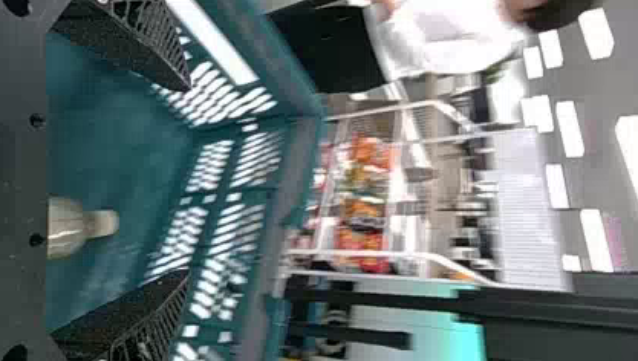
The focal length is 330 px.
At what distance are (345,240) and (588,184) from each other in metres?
5.529

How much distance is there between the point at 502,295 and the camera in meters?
1.106

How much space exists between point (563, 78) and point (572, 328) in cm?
619.2

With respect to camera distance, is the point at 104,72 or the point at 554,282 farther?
the point at 554,282

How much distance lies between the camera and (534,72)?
227.42 inches

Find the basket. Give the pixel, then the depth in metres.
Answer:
(292, 161), 0.436 metres

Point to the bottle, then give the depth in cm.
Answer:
[69,227], 36.2 cm

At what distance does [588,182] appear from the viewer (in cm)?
508.3

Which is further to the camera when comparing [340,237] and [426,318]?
[426,318]

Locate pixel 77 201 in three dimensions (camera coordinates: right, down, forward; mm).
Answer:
(-294, 25, 408)

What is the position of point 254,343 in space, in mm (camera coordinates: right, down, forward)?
(-64, 164, 334)

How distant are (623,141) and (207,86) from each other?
5327mm

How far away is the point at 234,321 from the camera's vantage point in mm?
358

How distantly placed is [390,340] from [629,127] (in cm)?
439.5

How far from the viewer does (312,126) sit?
45.6 cm

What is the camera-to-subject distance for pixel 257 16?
1.150 feet

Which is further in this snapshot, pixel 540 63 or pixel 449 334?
pixel 540 63

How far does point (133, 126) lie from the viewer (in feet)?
1.568

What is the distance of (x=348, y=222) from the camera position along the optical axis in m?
1.459
